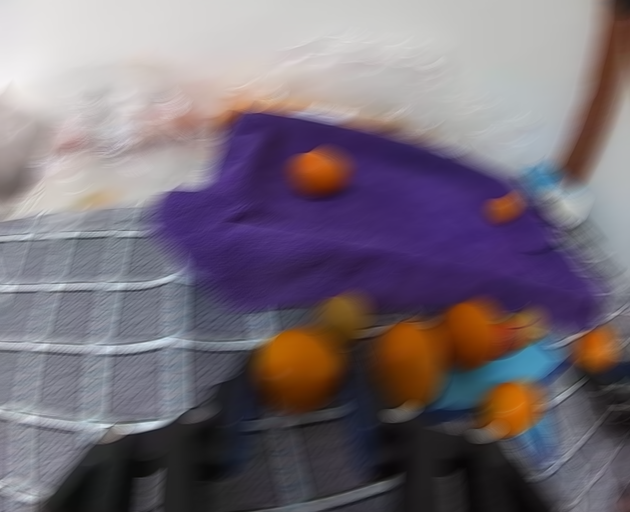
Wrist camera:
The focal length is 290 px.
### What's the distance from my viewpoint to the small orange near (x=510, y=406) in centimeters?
10.7

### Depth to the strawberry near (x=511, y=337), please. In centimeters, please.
14.5

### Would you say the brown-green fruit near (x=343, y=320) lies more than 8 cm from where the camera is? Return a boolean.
true

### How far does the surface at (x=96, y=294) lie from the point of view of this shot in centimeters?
12.6

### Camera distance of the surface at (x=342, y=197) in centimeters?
23.3

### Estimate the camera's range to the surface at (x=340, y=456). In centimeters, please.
10.0

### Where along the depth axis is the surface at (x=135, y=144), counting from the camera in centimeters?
20.2

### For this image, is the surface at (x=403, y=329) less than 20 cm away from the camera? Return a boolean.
true

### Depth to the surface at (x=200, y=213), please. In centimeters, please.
12.5

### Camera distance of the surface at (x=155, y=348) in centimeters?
11.5

